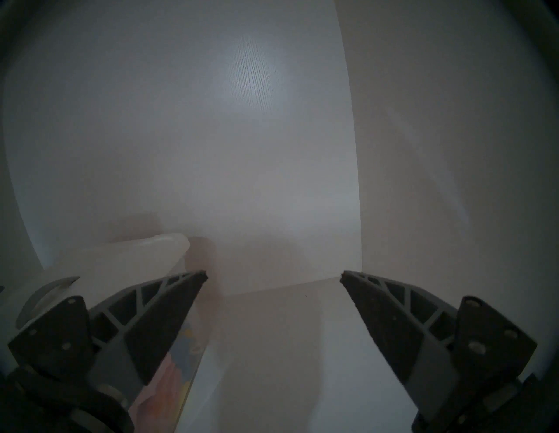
range to the surface at [90, 209]	0.474 m.
estimated depth of the surface at [345, 257]	0.538 m.
the surface at [236, 30] vs the surface at [225, 235] closest	The surface at [236, 30].
the surface at [296, 83] distance from lens	0.409 m.
viewer distance to the surface at [432, 45]	0.174 m.
estimated depth of the surface at [97, 164]	0.440 m.
true distance the surface at [345, 257] to the surface at [432, 45]	0.465 m.
